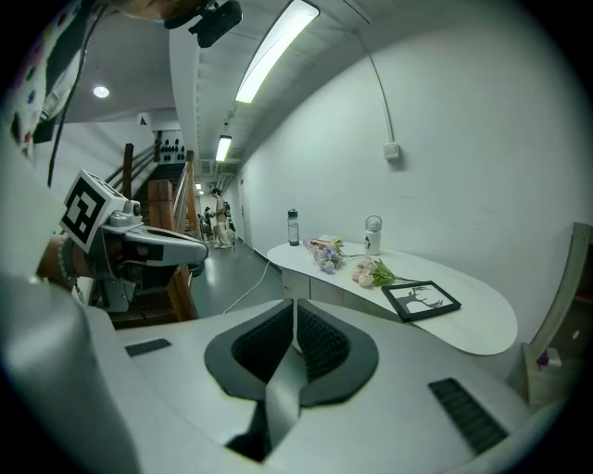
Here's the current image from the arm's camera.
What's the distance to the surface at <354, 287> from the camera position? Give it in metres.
0.434 metres.
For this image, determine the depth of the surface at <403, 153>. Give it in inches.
23.2 inches.
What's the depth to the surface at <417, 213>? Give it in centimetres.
59.5 centimetres.
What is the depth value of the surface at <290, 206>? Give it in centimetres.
163.2 centimetres.
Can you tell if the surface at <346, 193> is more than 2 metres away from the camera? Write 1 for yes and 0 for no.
0
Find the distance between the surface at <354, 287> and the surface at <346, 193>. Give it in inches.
28.8 inches.
